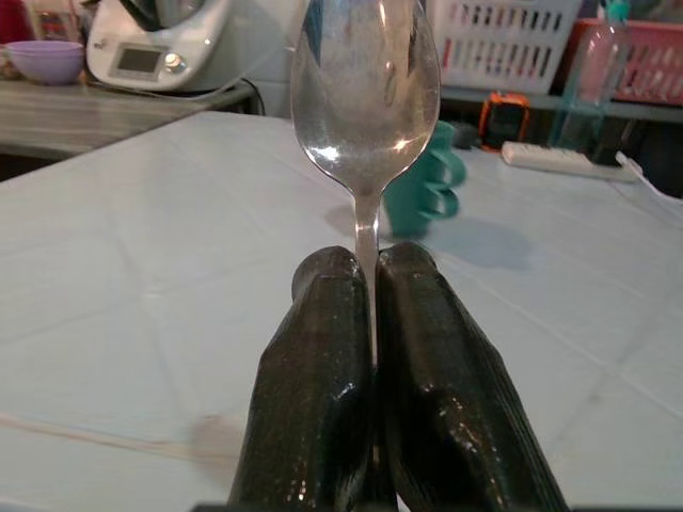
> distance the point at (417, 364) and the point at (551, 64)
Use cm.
I get 79.6 cm.
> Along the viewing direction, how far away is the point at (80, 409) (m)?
0.185 m, roughly.
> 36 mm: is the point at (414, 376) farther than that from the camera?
yes
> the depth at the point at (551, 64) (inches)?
The point at (551, 64) sits about 27.9 in away.
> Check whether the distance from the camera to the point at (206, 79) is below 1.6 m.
yes
